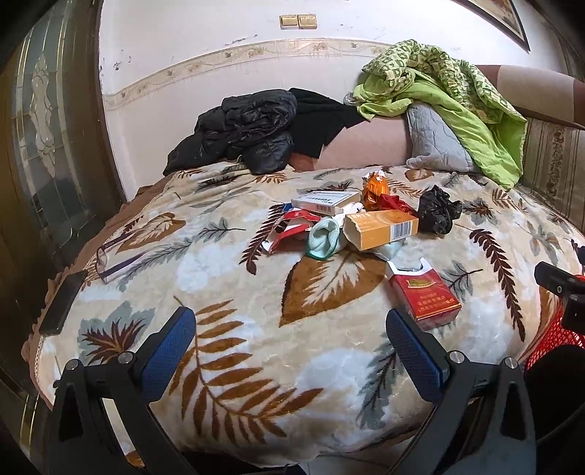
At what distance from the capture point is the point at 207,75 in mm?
766

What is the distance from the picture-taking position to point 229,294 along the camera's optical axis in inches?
9.72

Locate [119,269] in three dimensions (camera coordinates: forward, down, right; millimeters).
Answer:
(304, 45, -299)

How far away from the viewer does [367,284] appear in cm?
24.1

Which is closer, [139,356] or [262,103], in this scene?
[139,356]

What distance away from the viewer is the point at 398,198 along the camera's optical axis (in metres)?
0.372

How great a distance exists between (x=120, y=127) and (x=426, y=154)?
139.8 cm

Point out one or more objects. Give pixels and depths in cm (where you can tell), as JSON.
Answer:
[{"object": "crumpled mint-green wrapper", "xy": [324, 239], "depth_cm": 29.9}, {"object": "dark phone", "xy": [61, 303]}, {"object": "black jacket", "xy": [241, 128], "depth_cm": 68.0}, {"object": "red-and-white wrapper", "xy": [288, 227], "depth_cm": 30.1}, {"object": "white box", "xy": [324, 201], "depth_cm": 31.0}]

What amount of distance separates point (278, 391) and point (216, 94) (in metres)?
1.096

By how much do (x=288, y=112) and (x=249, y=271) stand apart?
0.626 m

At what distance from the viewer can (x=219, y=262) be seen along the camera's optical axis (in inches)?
11.93

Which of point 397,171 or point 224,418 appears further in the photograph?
point 397,171

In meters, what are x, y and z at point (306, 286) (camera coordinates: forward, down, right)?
(0.251, 0.048, 0.017)

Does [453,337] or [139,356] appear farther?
[453,337]

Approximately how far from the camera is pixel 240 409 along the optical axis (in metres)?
0.145

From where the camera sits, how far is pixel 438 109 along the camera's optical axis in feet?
1.981

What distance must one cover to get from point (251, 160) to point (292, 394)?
2.185ft

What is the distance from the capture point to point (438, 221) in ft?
0.924
